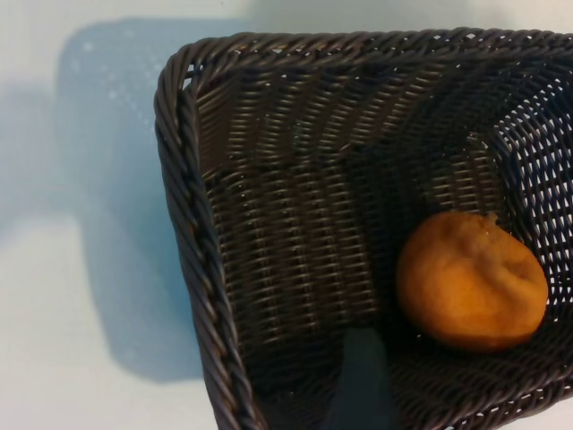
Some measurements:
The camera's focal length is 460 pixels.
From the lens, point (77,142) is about 21.7 centimetres away.
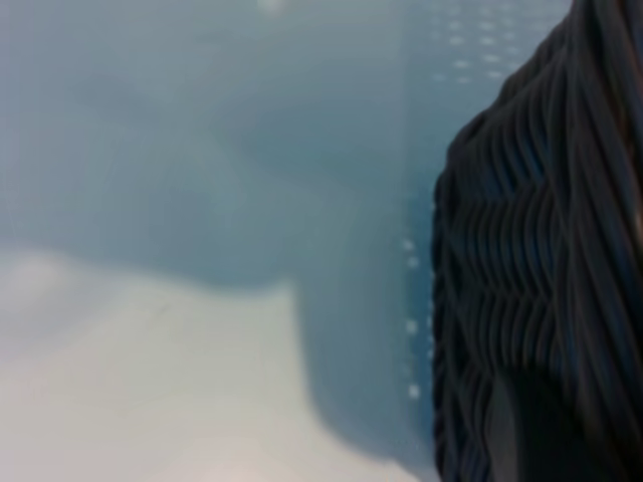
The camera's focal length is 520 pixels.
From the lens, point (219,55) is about 20.0 centimetres away.
